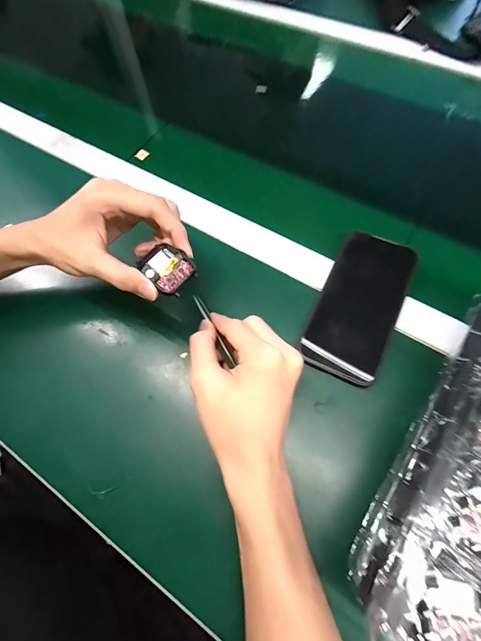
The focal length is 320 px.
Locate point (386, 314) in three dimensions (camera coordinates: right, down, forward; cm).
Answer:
(14.5, -0.6, 31.6)

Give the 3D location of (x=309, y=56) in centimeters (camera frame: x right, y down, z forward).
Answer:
(15.0, -57.6, 69.4)

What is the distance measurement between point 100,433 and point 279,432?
0.193 m

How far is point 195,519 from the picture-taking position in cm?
30.7

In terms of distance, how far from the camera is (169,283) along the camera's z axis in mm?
265

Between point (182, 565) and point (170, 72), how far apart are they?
1.149m

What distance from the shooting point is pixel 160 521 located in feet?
0.991

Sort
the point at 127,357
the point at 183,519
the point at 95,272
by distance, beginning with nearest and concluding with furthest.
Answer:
1. the point at 95,272
2. the point at 183,519
3. the point at 127,357

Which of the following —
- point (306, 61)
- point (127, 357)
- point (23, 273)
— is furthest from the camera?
point (306, 61)

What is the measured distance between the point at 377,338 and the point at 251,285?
5.84 inches

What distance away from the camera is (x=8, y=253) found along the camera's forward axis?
0.287m

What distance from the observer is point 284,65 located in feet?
2.349

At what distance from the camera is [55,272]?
1.875ft

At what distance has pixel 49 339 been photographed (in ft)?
1.211

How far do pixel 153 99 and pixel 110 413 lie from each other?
109.5 centimetres

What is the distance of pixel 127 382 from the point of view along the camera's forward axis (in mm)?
347

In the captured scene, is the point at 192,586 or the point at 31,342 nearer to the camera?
the point at 192,586

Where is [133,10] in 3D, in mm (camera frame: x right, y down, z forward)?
(-230, -668, 687)

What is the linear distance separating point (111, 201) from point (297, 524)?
281mm

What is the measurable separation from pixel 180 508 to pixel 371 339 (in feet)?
0.813

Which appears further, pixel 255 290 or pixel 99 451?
pixel 255 290

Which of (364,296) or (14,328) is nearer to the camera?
(364,296)

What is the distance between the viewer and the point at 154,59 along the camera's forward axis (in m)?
0.871
